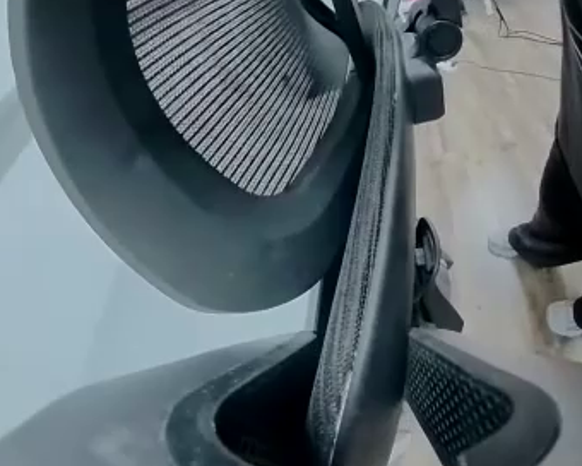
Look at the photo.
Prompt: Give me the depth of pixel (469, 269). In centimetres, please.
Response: 89.1 cm

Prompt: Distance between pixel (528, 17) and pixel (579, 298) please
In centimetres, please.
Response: 240.9 cm

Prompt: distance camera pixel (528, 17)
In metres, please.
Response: 1.151 m

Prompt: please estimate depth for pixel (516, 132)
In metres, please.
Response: 0.949 m

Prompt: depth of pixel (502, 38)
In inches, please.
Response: 49.1 in

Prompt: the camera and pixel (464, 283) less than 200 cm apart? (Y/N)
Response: Y

